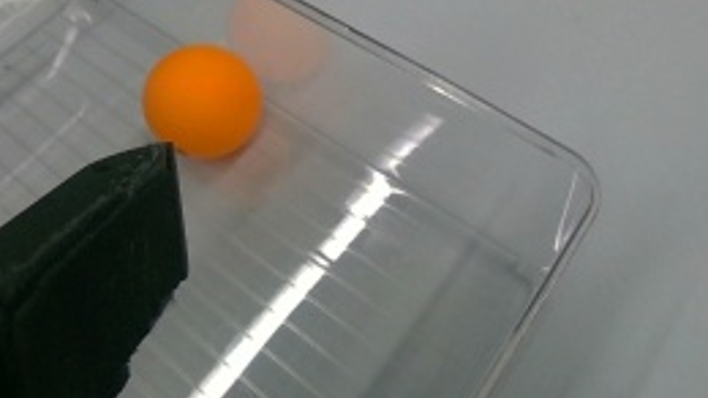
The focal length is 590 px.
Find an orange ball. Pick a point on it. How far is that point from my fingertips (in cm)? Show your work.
Where the fingertips would meet: at (469, 165), depth ≈ 11.4 cm
Orange ball: at (200, 91), depth ≈ 20.5 cm
Forward = object depth - fingertip depth = 20.5 - 11.4 = 9.1 cm
Right of the fingertips ≈ -8.6 cm
Down from the fingertips ≈ -1.9 cm
Total distance = sqrt(forward^2 + right^2 + down^2) = sqrt(9.1^2 + (-8.6)^2 + (-1.9)^2) = 12.7 cm
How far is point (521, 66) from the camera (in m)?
0.247
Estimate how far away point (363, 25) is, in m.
0.265
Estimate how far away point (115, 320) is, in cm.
7.2
